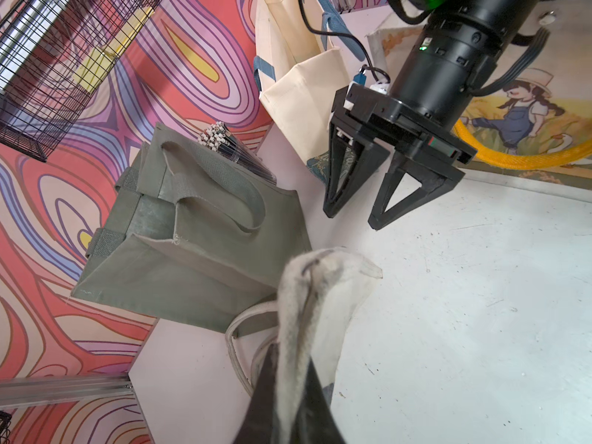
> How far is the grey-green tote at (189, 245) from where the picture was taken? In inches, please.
The depth is 11.3 in.
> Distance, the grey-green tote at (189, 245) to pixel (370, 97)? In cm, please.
It's about 23.5 cm.
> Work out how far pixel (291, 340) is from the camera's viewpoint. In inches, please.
3.0 in, roughly.
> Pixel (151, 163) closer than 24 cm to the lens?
No.
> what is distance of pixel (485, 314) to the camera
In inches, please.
About 13.3 in from the camera.
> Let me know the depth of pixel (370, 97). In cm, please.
Roughly 18.0 cm.
